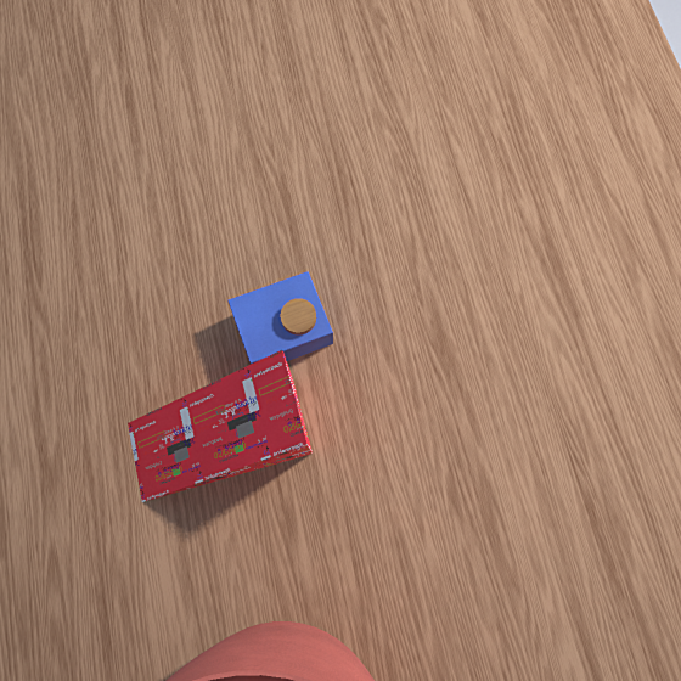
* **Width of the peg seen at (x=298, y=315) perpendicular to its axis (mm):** 26
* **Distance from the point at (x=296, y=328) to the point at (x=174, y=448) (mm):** 118
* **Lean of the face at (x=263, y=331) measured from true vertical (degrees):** 90
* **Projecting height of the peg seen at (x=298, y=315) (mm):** 7
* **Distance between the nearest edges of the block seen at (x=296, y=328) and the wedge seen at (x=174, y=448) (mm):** 11
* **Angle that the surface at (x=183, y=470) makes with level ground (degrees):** 35
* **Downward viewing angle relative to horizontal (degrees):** 75
